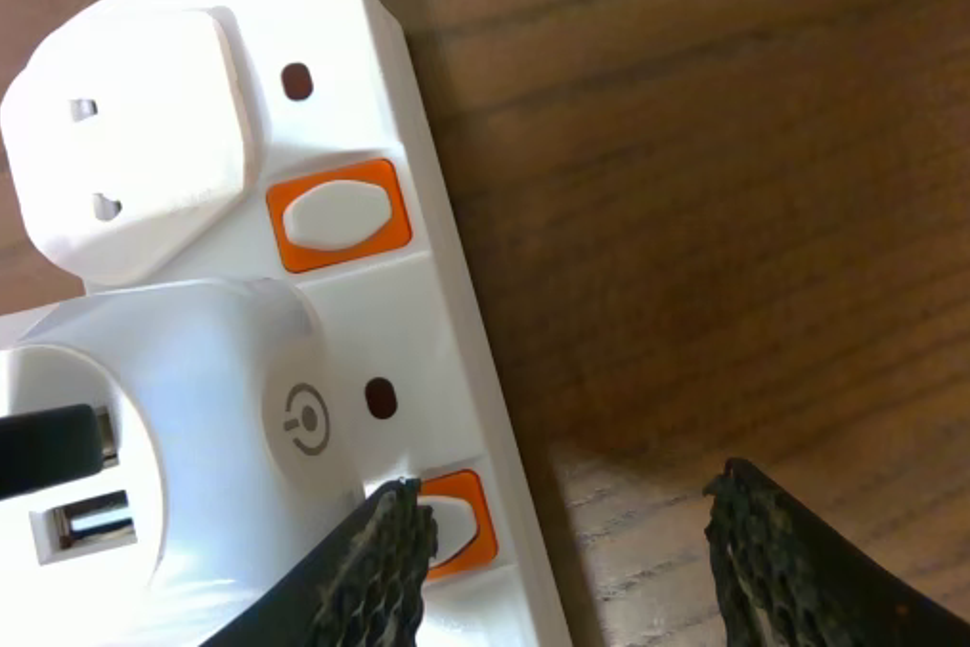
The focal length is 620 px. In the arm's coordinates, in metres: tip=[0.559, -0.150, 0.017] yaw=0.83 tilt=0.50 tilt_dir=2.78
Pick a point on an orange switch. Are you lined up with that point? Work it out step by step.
Orange switch: pixel (458, 521)
Spot straight below the gripper: (570, 483)
Error right in the picture ≈ -0.015 m
Error up in the picture ≈ -0.001 m
Picture right, in the arm's axes = (cos(yaw), sin(yaw)) = (cos(0.83), sin(0.83)) = (0.675, 0.738)
Picture up, in the arm's axes = (-sin(yaw), cos(yaw)) = (-0.738, 0.675)
Move = error right · picture right + error up · picture up = -0.015 · (0.675, 0.738) + (-0.001) · (-0.738, 0.675) = (-0.009, -0.012) m
Target = tip + move = (0.559, -0.150) + (-0.009, -0.012) = (0.550, -0.162) m
Distance to move = √((-0.009)² + (-0.012)²) = 0.015 m
Lined up (within 0.02 m)? 0.015 < 0.02, so yes
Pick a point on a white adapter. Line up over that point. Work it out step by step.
White adapter: pixel (113, 412)
Spot straight below the gripper: (570, 483)
Error right in the picture ≈ -0.043 m
Error up in the picture ≈ 0.022 m
Picture right, in the arm's axes = (cos(yaw), sin(yaw)) = (cos(0.83), sin(0.83)) = (0.675, 0.738)
Picture up, in the arm's axes = (-sin(yaw), cos(yaw)) = (-0.738, 0.675)
Move = error right · picture right + error up · picture up = -0.043 · (0.675, 0.738) + 0.022 · (-0.738, 0.675) = (-0.045, -0.017) m
Target = tip + move = (0.559, -0.150) + (-0.045, -0.017) = (0.514, -0.167) m
Distance to move = √((-0.045)² + (-0.017)²) = 0.048 m
Already lined up (within 0.02 m)? 0.048 ≥ 0.02, so no
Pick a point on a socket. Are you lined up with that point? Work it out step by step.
Socket: pixel (224, 341)
Spot straight below the gripper: (570, 483)
Error right in the picture ≈ -0.033 m
Error up in the picture ≈ 0.029 m
Picture right, in the arm's axes = (cos(yaw), sin(yaw)) = (cos(0.83), sin(0.83)) = (0.675, 0.738)
Picture up, in the arm's axes = (-sin(yaw), cos(yaw)) = (-0.738, 0.675)
Move = error right · picture right + error up · picture up = -0.033 · (0.675, 0.738) + 0.029 · (-0.738, 0.675) = (-0.044, -0.005) m
Target = tip + move = (0.559, -0.150) + (-0.044, -0.005) = (0.515, -0.155) m
Distance to move = √((-0.044)² + (-0.005)²) = 0.044 m
Lined up (within 0.02 m)? 0.044 ≥ 0.02, so no
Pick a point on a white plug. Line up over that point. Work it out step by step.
White plug: pixel (129, 140)
Spot straight below the gripper: (570, 483)
Error right in the picture ≈ -0.071 m
Error up in the picture ≈ 0.063 m
Picture right, in the arm's axes = (cos(yaw), sin(yaw)) = (cos(0.83), sin(0.83)) = (0.675, 0.738)
Picture up, in the arm's axes = (-sin(yaw), cos(yaw)) = (-0.738, 0.675)
Move = error right · picture right + error up · picture up = -0.071 · (0.675, 0.738) + 0.063 · (-0.738, 0.675) = (-0.094, -0.010) m
Target = tip + move = (0.559, -0.150) + (-0.094, -0.010) = (0.465, -0.160) m
Distance to move = √((-0.094)² + (-0.010)²) = 0.095 m
Already lined up (within 0.02 m)? 0.095 ≥ 0.02, so no
